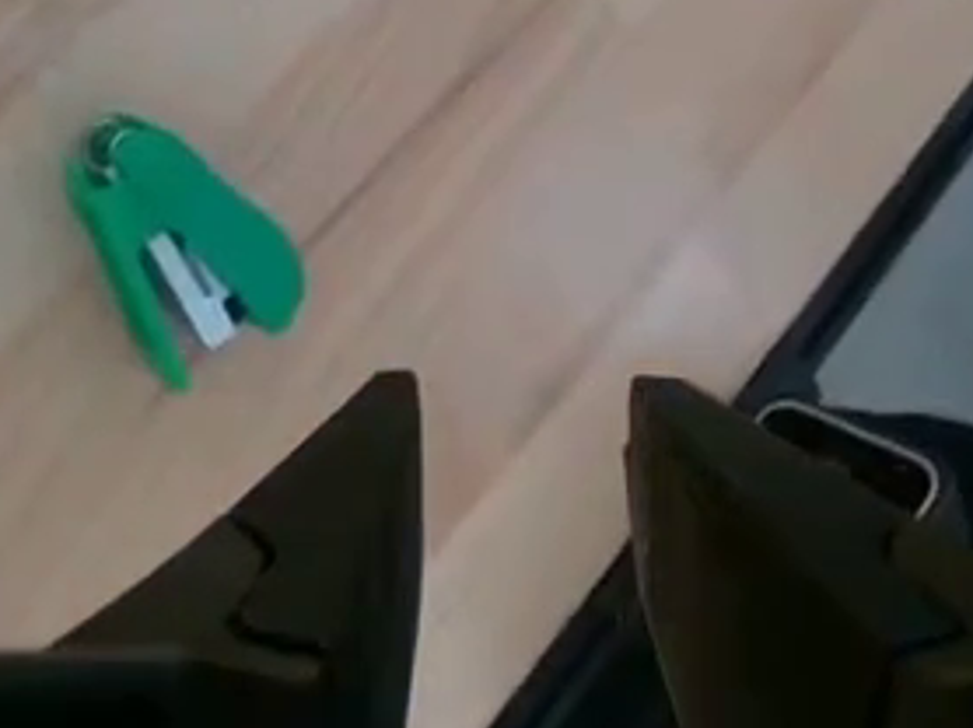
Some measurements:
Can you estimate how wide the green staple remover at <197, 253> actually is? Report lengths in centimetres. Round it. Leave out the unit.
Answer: 2
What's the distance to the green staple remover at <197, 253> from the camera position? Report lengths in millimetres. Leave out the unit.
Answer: 162
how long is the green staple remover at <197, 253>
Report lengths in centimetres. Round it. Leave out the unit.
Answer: 4
